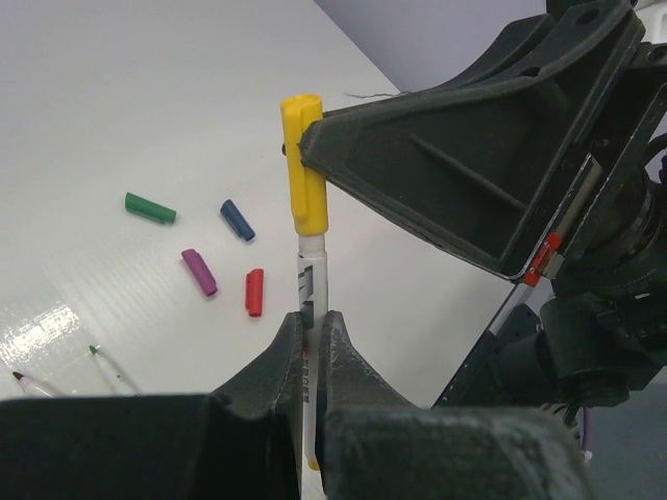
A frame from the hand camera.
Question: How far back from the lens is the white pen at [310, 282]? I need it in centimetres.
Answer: 13.5cm

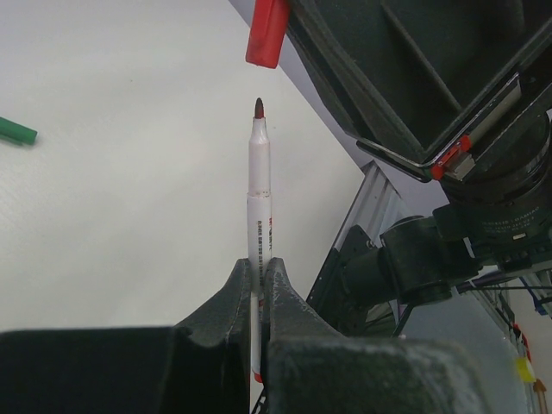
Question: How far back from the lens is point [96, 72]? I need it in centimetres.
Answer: 31.4cm

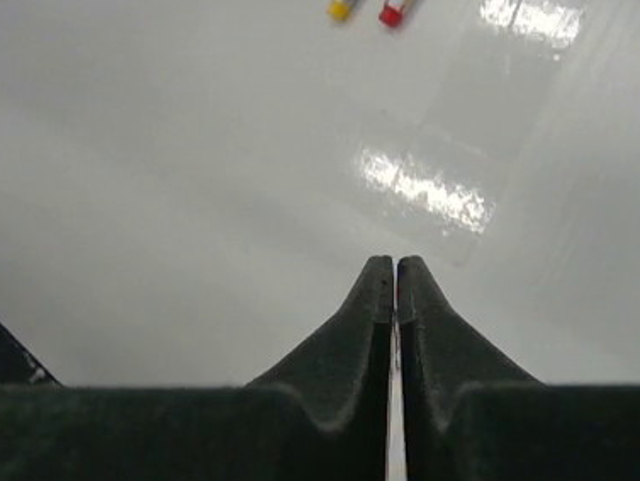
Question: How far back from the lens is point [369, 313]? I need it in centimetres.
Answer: 10.7cm

